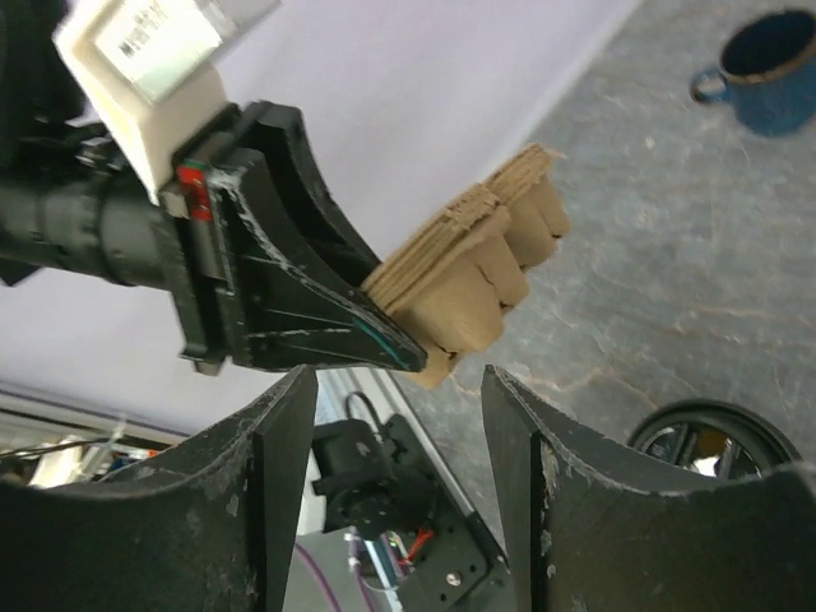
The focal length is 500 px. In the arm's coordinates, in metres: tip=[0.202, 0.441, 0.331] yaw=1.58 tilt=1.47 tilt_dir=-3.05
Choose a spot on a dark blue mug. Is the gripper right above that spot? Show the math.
Dark blue mug: pixel (774, 109)
Going straight down, the gripper lands at: (691, 520)
Offset right in the image ~ 0.157 m
Offset up in the image ~ 0.274 m
Image right, in the arm's axes = (cos(yaw), sin(yaw)) = (cos(1.58), sin(1.58)) = (-0.009, 1.000)
Image up, in the arm's axes = (-sin(yaw), cos(yaw)) = (-1.000, -0.009)
Move = offset right * image right + offset up * image up = 0.157 * (-0.009, 1.000) + 0.274 * (-1.000, -0.009) = (-0.275, 0.155) m
Target = tip + move = (0.202, 0.441) + (-0.275, 0.155) = (-0.073, 0.596) m
Length of the move = sqrt((-0.275)**2 + 0.155**2) = 0.316 m
Lined up (within 0.02 m)? 0.316 >= 0.02, so no
